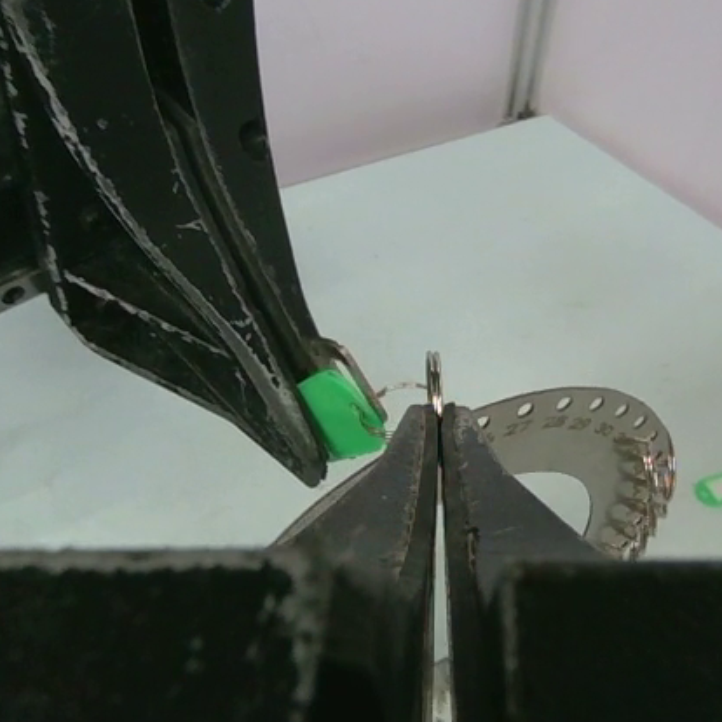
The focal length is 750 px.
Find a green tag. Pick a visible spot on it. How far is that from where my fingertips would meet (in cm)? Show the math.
Where the fingertips would meet: at (441, 422), depth ≈ 14.9 cm
Green tag: at (353, 429), depth ≈ 17.9 cm
Forward = object depth − fingertip depth = 17.9 − 14.9 = 3.0 cm
Right of the fingertips ≈ -2.1 cm
Down from the fingertips ≈ 0.5 cm
Total distance = √(forward² + right² + down²) = √(3.0² + (-2.1)² + 0.5²) = 3.7 cm
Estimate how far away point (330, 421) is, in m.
0.179
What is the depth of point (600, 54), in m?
0.839
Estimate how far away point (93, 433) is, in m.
0.522
